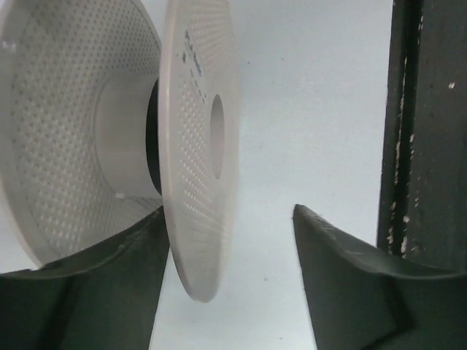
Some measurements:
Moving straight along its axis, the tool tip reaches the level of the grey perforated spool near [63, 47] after 5.0 cm.
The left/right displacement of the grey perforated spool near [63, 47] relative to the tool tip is 7.9 cm to the left.
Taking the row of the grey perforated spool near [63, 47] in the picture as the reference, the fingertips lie below it.
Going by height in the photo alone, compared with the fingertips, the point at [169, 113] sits higher.
